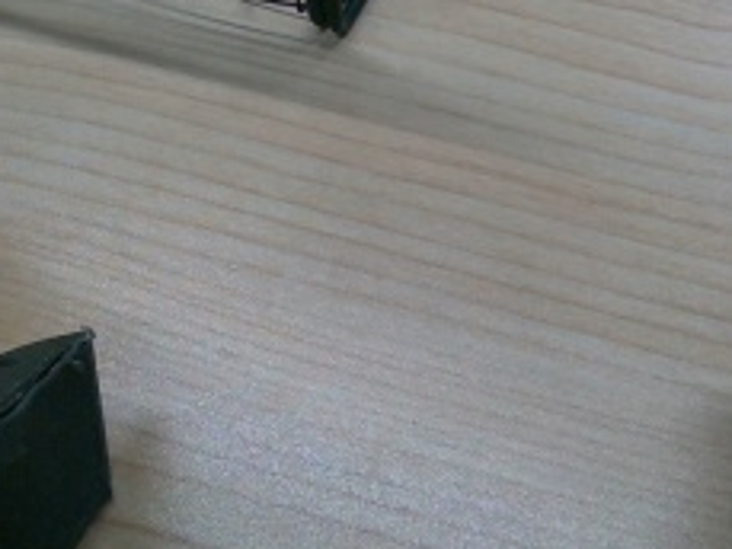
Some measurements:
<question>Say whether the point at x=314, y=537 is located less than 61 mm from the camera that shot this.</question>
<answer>No.</answer>
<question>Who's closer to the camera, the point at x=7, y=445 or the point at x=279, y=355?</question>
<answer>The point at x=7, y=445.</answer>
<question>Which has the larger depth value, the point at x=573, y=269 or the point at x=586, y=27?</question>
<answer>The point at x=586, y=27.</answer>
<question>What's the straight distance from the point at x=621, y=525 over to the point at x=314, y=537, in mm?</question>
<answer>41 mm.</answer>
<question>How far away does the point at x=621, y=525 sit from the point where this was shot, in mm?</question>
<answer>91 mm.</answer>
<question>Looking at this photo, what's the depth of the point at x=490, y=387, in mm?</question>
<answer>101 mm.</answer>
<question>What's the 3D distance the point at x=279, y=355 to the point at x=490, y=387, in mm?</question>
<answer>32 mm.</answer>
